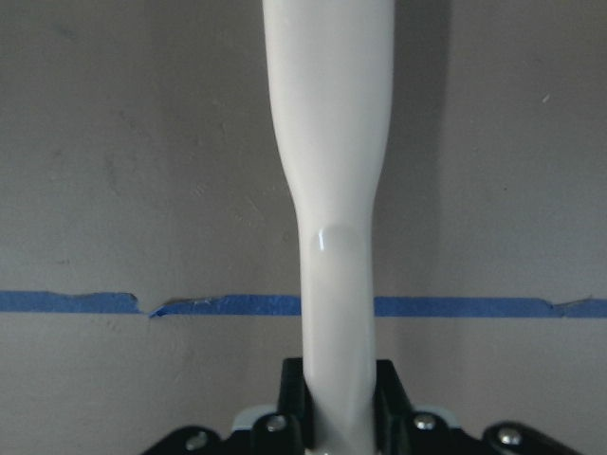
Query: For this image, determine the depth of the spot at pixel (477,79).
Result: 18.4 centimetres
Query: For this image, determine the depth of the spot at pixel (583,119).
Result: 18.9 centimetres
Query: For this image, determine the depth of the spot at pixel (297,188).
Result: 15.4 centimetres
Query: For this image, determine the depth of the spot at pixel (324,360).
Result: 14.1 centimetres
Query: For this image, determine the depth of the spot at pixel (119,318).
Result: 19.8 centimetres
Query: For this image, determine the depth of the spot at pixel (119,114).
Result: 18.0 centimetres
